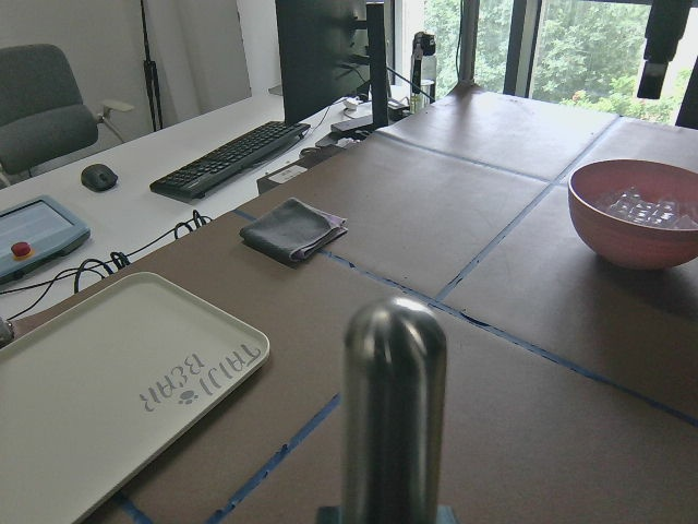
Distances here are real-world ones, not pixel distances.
(1) How much is the distance from the spot at column 414, row 313 to the spot at column 284, row 299?
Solution: Going straight from the spot at column 414, row 313 to the spot at column 284, row 299 covers 56.4 centimetres.
(2) Determine whether the spot at column 284, row 299 is positioned farther from the camera than the spot at column 617, row 142. (yes/no)
Solution: no
(3) Checking: how far is the spot at column 21, row 64 from my camera right now?
Solution: Looking through the camera, the spot at column 21, row 64 is about 190.9 centimetres away.
(4) How far from the spot at column 21, row 64 is the spot at column 474, row 129?
Solution: As the crow flies, the spot at column 474, row 129 to the spot at column 21, row 64 is 177.9 centimetres.
(5) how far away is the spot at column 344, row 203 from the camera in this shot
Solution: The spot at column 344, row 203 lies at roughly 86.0 centimetres from the camera.
